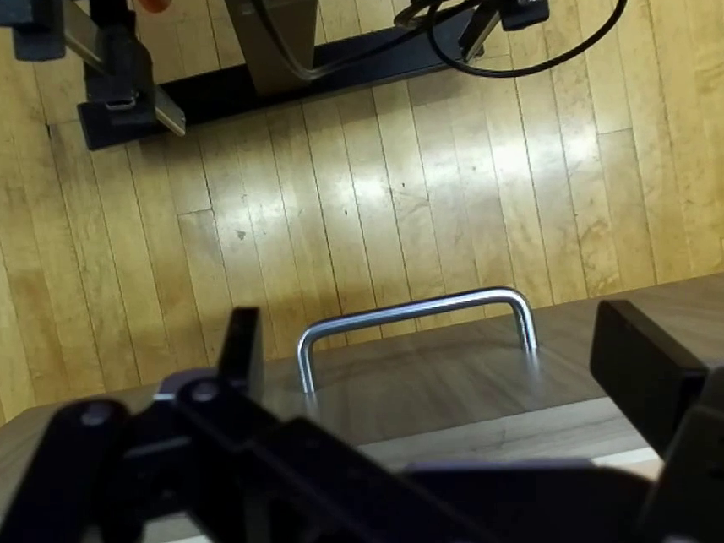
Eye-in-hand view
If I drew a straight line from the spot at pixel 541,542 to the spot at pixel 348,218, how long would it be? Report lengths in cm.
Best guess: 90.7 centimetres.
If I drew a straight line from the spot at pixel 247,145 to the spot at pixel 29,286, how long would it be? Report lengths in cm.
Best guess: 40.9 centimetres.
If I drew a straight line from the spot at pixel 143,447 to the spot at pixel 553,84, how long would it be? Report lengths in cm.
Best guess: 100.9 centimetres.
